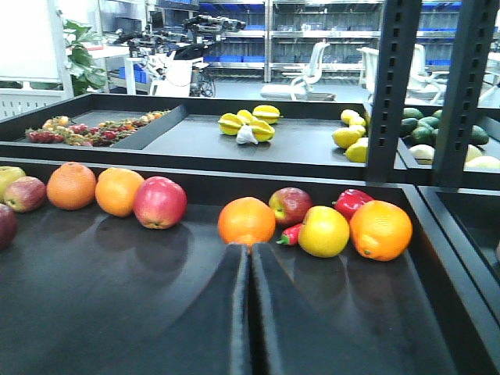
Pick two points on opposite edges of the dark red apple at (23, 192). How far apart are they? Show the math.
Real span ≈ 6.6 cm
Edge pixels: (13, 182), (38, 207)
Apparent span = √((38 − 13)² + (207 − 182)²) = 35 px
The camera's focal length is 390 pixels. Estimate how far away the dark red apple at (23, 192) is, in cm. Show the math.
Depth = focal length × real span ÷ apparent span = 390 × 6.6 ÷ 35 = 73.5 cm
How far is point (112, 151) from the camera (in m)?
0.922
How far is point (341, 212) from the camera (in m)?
0.684
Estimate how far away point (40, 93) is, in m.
1.560
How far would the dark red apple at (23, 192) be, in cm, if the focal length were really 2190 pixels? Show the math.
Depth = focal length × real span ÷ apparent span = 2190 × 6.6 ÷ 35 = 413.0 cm
